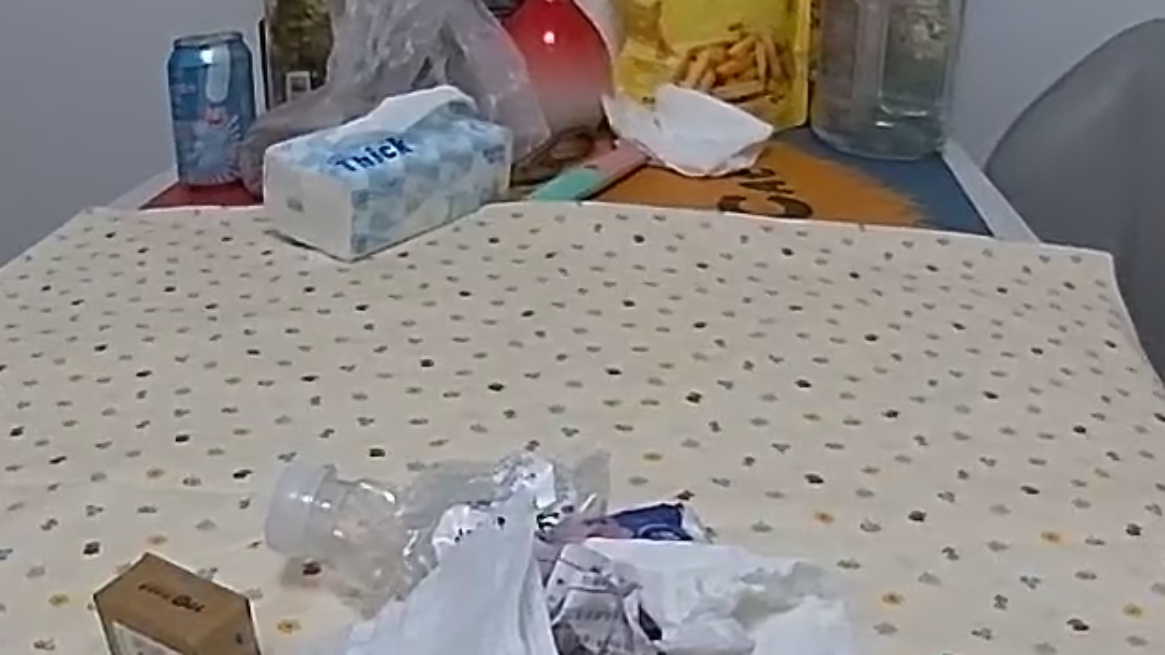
(1) With pixel x increasing to the right, is the image centre's x minus the tissue box at x=389, y=169's x-coordinate positive or negative?
Solution: positive
(2) If I add a logo on one half, which half keeps it off the can at x=212, y=109, right or left?
Solution: right
